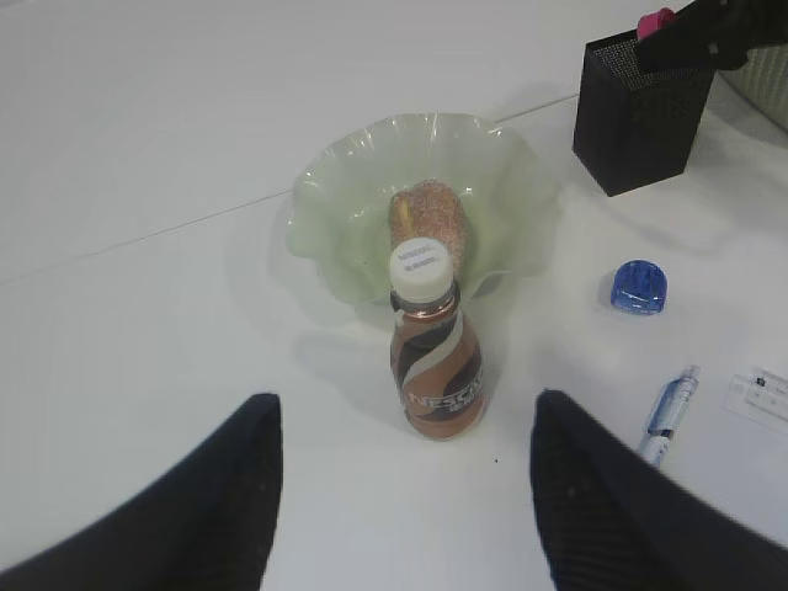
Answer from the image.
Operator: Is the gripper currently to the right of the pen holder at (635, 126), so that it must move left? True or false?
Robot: False.
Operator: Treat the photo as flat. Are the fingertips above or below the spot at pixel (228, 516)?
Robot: Above.
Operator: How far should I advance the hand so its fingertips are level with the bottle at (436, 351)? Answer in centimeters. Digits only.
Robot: 19.5
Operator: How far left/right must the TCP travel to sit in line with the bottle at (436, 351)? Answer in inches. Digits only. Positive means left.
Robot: -0.7
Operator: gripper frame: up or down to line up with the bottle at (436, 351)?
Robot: down
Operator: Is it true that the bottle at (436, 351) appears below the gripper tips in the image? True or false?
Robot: False.
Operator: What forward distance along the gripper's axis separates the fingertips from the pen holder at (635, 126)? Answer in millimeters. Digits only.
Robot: 379
